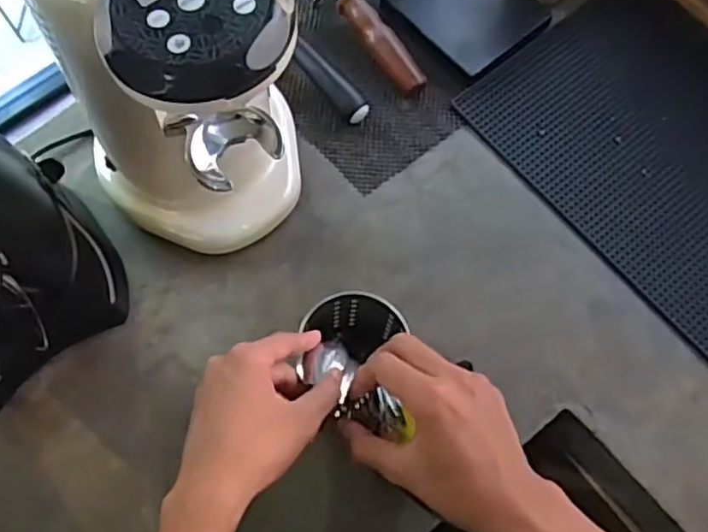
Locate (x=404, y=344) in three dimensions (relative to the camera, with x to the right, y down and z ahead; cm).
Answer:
(3.5, 5.5, 46.5)

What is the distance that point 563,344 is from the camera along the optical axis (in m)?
0.67

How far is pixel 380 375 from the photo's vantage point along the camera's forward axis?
0.45 meters

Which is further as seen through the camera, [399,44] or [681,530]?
[399,44]

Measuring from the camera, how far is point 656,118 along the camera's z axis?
0.77m

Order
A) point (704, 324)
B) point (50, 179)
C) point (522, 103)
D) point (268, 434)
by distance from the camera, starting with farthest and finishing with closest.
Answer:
point (522, 103) → point (704, 324) → point (50, 179) → point (268, 434)

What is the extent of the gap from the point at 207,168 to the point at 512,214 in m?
0.33

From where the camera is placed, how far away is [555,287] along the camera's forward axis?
67.8cm

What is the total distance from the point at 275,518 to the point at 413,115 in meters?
0.45

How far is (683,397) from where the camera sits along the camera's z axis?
25.49 inches

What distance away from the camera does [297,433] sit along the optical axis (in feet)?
1.42

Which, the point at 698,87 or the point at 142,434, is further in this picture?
the point at 698,87

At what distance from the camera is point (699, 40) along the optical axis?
0.79m

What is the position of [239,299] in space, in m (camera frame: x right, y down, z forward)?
(-0.117, 0.035, 0.670)

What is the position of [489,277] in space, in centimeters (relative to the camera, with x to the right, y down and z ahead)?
(13.8, 1.2, 68.5)

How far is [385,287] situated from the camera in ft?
2.23

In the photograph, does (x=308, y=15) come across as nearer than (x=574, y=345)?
No

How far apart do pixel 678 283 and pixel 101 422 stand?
59.8cm

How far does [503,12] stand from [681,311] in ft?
1.33

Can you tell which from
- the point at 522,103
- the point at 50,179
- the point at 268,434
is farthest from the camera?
the point at 522,103

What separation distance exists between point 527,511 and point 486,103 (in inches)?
19.02

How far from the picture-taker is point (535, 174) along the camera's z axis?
2.429 feet

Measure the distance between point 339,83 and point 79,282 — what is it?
34.7 cm
